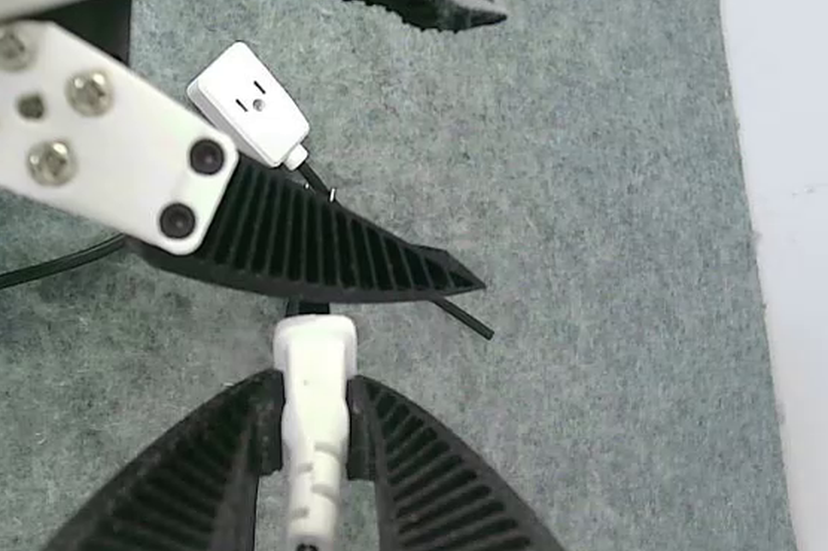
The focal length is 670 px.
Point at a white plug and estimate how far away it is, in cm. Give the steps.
Pixel: (317, 443)
Endpoints: (314, 314), (314, 545)
Span in pixels = 545 - 314 = 231 px
Physical span ≈ 4.3 cm
Distance from the camera = focal length × physical span / span in pixels = 670 × 4.3 / 231 = 12.5 cm
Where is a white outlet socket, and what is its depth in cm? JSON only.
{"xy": [249, 103], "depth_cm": 29.0}
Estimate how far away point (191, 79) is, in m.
0.300
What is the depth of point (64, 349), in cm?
27.0
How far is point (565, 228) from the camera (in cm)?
38.8
